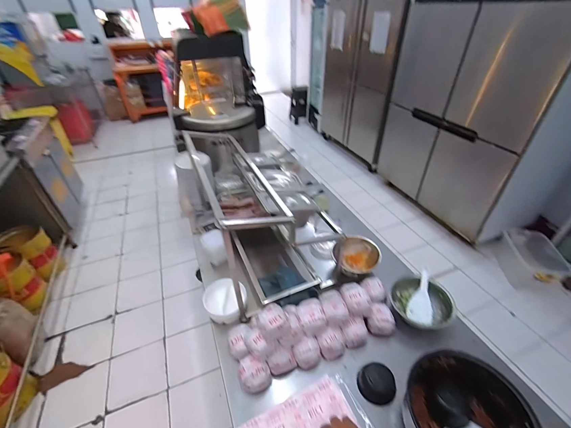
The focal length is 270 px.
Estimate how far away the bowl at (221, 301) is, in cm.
83.6
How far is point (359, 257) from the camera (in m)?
0.906
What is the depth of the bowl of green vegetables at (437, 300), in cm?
81.9
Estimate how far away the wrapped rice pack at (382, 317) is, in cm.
79.3
